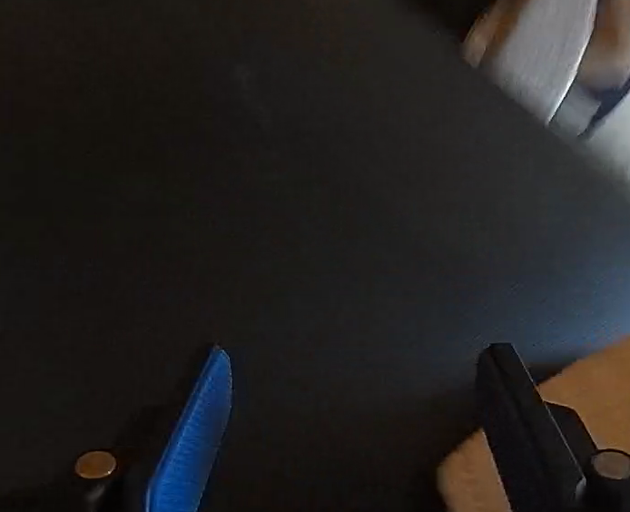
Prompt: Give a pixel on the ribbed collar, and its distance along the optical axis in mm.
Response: I can't find the ribbed collar in this picture.

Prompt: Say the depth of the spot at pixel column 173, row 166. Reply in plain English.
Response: Depth: 198 mm.

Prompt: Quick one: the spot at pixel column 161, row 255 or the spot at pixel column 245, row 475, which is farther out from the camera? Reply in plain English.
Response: I think the spot at pixel column 161, row 255.

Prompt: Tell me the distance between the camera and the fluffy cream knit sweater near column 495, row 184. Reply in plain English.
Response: I can't see the fluffy cream knit sweater here.

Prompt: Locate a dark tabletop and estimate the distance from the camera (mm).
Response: column 105, row 114, 197 mm

